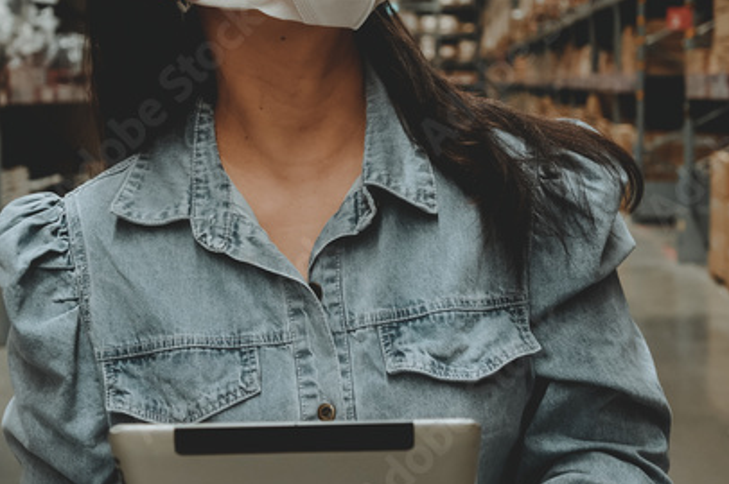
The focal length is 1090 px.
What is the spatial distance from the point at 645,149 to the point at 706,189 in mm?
1034

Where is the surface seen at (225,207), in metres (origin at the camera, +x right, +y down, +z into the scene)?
(-0.14, -0.04, 1.12)

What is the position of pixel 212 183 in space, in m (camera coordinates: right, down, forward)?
(-0.16, -0.06, 1.14)

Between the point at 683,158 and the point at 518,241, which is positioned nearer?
the point at 518,241

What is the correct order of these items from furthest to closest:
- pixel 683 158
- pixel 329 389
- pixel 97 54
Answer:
pixel 683 158 → pixel 97 54 → pixel 329 389

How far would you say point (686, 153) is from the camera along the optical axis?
741 cm

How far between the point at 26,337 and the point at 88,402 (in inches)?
3.6

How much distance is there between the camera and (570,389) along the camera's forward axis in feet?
3.74

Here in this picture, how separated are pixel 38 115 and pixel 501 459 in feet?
20.0

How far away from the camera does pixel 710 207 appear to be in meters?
7.31

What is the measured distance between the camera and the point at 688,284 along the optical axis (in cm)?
679

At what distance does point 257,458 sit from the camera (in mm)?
848

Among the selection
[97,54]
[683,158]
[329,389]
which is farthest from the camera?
[683,158]

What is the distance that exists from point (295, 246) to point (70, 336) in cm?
24

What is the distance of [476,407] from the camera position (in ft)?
3.60

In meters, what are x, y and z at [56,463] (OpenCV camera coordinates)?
(-0.31, 0.22, 1.12)

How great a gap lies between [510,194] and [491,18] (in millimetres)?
21959

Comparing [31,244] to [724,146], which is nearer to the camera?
[31,244]

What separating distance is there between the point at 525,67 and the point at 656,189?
8.87m

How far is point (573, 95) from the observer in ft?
45.8

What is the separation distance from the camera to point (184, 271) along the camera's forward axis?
110cm

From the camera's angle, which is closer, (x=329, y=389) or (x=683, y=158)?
(x=329, y=389)

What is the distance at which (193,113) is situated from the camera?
1.24m
